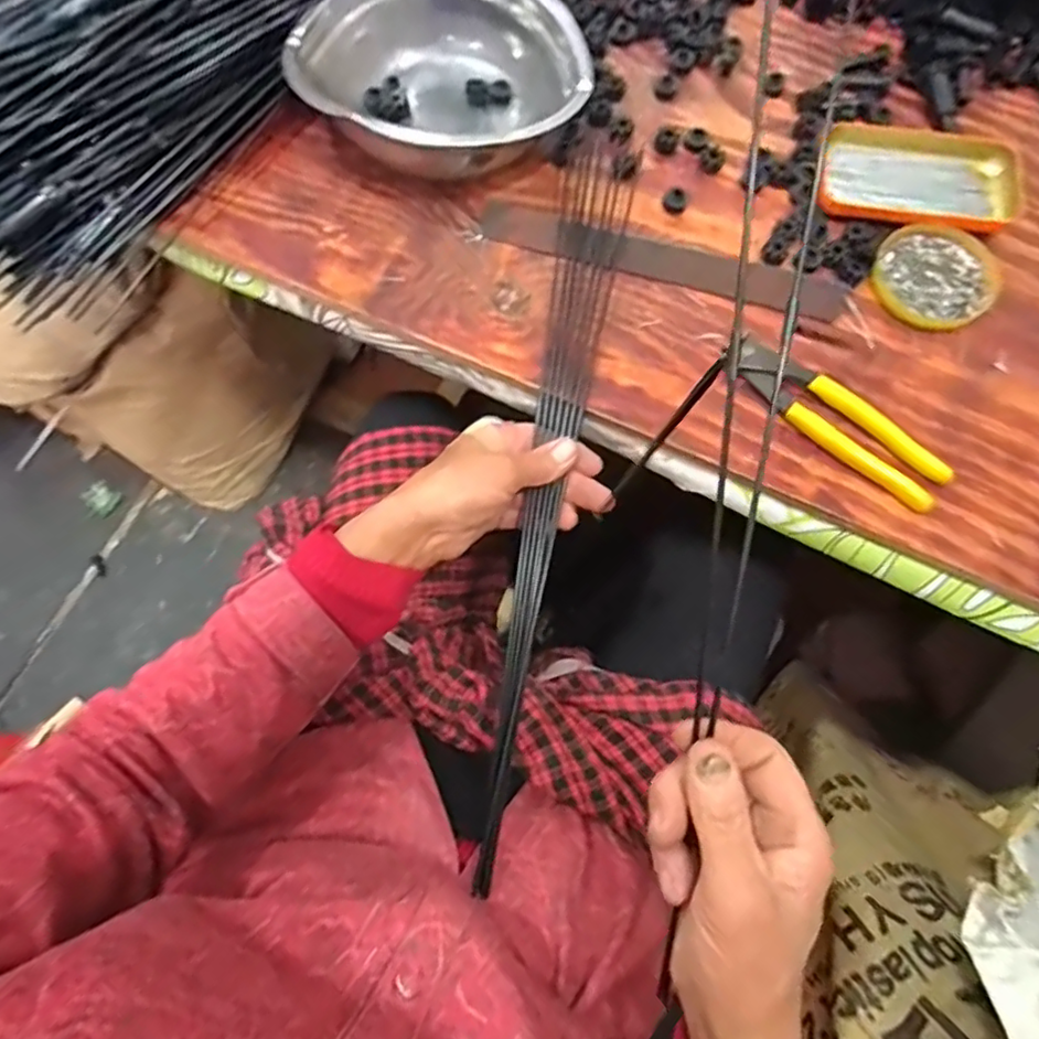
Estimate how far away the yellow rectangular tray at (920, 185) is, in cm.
48.0
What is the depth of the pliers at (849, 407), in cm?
42.8
